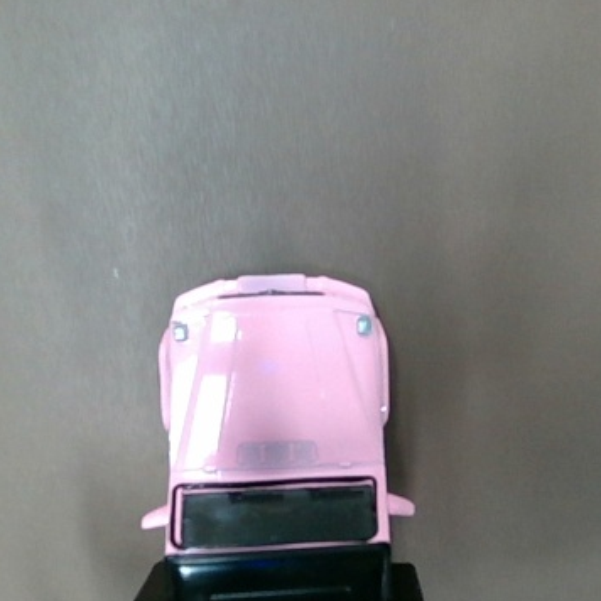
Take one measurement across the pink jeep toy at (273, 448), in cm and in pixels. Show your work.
Actual span ≈ 6.0 cm
Opposite edges: (265, 275), (279, 548)
Apparent span = √((279 - 265)² + (548 - 275)²) = 273 px
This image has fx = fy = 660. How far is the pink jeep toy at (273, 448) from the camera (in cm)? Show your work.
Distance = focal length · actual span / apparent span = 660 · 6.0 / 273 = 14.5 cm
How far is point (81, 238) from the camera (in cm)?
16.5
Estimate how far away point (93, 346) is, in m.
0.168
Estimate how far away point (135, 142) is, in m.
0.163
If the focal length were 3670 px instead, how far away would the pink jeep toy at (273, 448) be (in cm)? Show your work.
Distance = focal length · actual span / apparent span = 3670 · 6.0 / 273 = 80.7 cm
